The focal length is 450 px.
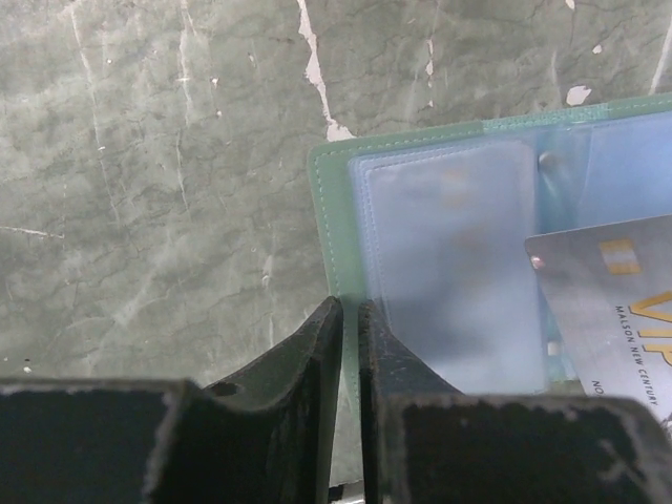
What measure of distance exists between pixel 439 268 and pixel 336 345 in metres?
0.044

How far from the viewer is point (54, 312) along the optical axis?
0.162m

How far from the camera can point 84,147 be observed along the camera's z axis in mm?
148

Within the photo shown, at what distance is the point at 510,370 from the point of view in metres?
0.160

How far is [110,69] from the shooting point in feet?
0.465

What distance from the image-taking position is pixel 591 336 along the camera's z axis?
139 mm

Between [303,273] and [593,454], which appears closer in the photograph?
[593,454]

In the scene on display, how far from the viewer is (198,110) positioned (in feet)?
0.478

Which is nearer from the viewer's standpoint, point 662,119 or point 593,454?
point 593,454

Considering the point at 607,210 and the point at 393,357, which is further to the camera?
the point at 607,210

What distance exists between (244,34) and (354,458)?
0.527ft

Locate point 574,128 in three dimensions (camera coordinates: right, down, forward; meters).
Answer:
(0.079, -0.041, 0.144)

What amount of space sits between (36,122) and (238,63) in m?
0.065

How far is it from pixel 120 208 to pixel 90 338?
0.049 metres

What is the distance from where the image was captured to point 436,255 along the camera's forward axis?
14.9cm

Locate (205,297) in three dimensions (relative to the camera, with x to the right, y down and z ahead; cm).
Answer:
(-4.5, 1.6, 16.3)

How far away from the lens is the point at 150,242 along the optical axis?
0.514 ft
